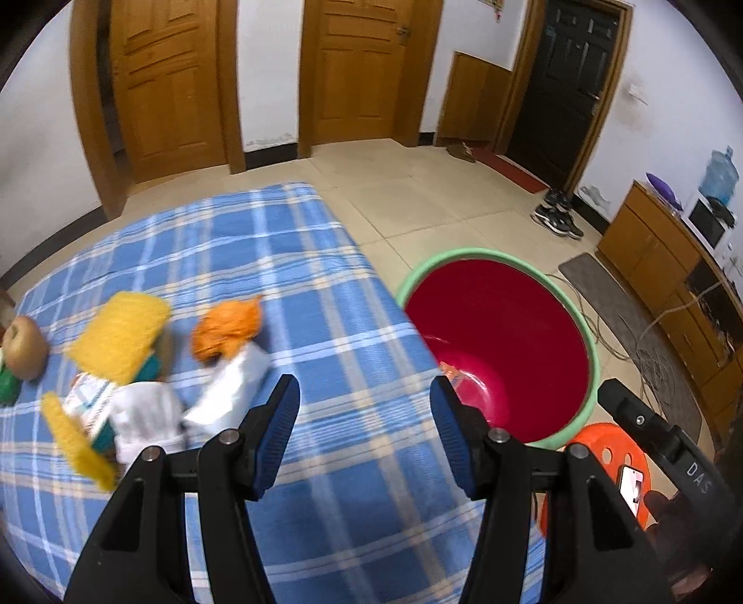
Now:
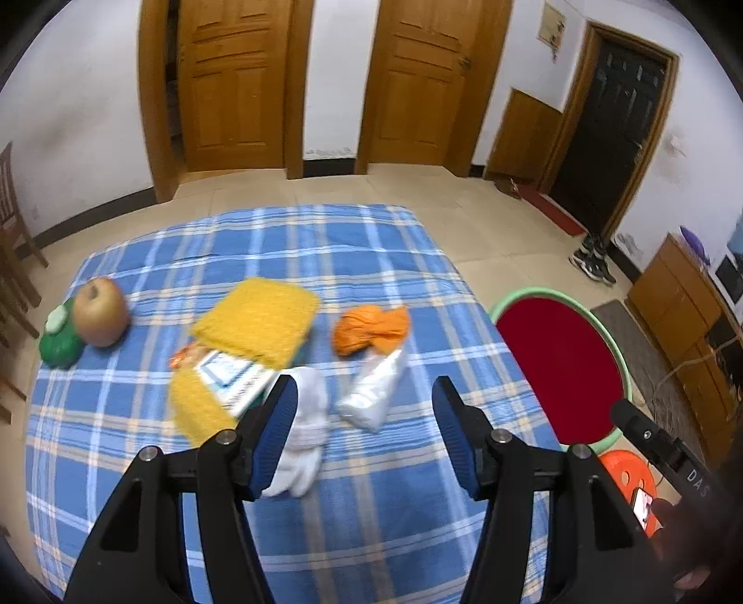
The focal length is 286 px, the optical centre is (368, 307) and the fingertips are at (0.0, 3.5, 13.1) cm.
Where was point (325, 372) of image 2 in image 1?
[186, 382]
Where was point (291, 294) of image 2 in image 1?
[140, 305]
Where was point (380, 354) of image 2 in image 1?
[226, 359]
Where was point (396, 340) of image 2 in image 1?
[241, 341]
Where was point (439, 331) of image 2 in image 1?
[318, 319]
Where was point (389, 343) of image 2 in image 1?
[235, 344]
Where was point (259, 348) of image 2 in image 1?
[104, 367]
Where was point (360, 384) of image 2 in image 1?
[204, 395]
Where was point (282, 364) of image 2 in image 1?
[121, 381]
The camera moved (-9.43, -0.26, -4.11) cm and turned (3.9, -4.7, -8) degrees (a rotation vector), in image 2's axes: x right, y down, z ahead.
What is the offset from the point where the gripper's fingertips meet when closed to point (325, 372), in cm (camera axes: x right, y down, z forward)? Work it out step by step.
In image 1: (186, 382)
Lens distortion: too large to triangulate
Depth by eye ≈ 23.1 cm
Right of the camera ≈ -3.5 cm
Down from the camera ≈ 5.4 cm
From the fingertips = (right, down, depth) − fingertips = (-3.5, 5.4, 23.1) − (0.0, 3.5, 13.1) = (-3.5, 1.9, 10.0) cm
Between the fingers? no
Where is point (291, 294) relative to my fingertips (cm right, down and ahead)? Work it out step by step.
In image 1: (140, 305)
Lens distortion: too large to triangulate
Depth by eye ≈ 21.9 cm
Right of the camera = (x − centre x) × depth / focal length = (291 − 368) × 21.9 / 286 = -5.9 cm
Down from the camera = (y − centre y) × depth / focal length = (294 − 307) × 21.9 / 286 = -1.0 cm
From the fingertips = (right, down, depth) − fingertips = (-5.9, -1.0, 21.9) − (0.0, 3.5, 13.1) = (-5.9, -4.5, 8.8) cm
Between the fingers? no
